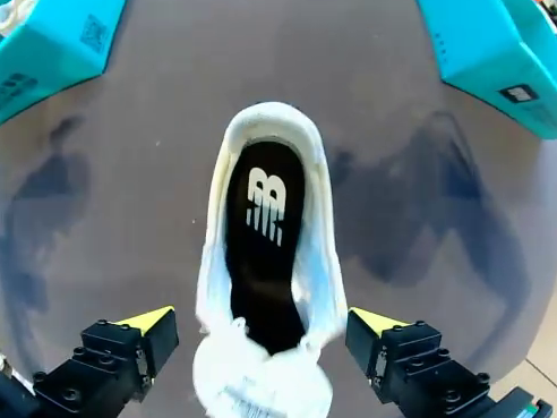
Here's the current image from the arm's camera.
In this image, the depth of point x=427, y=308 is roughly 251 millimetres.
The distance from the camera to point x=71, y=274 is 217 millimetres.
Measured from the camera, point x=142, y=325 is 75 millimetres away.
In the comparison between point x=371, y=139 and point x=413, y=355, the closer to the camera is point x=413, y=355.
